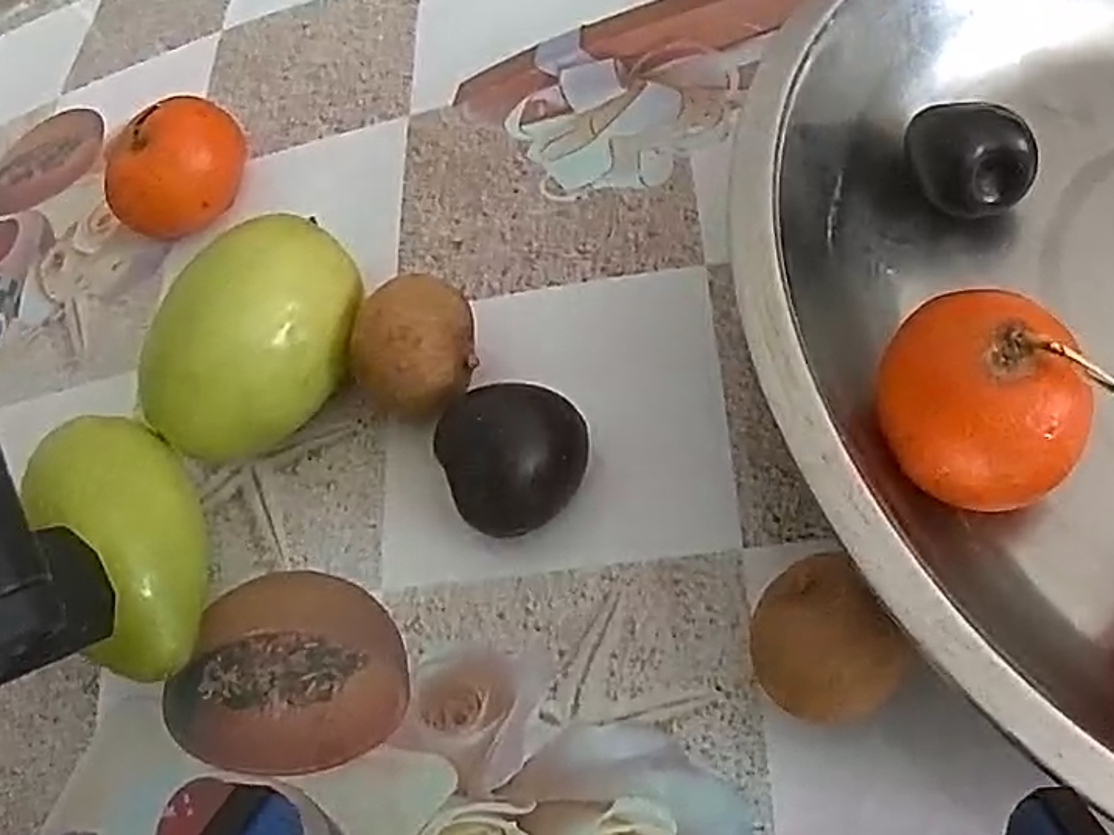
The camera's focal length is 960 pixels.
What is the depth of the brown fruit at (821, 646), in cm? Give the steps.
Physical size ~ 2.4 cm
Edge pixels: (775, 581), (869, 714)
Size in the image = sqrt((869 - 775)**2 + (714 - 581)**2) = 163 px
Distance from the camera = focal length * physical size / size in the image = 960 * 2.4 / 163 = 14.1 cm
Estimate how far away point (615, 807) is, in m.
0.150
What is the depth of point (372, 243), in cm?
20.0
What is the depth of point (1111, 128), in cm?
18.5
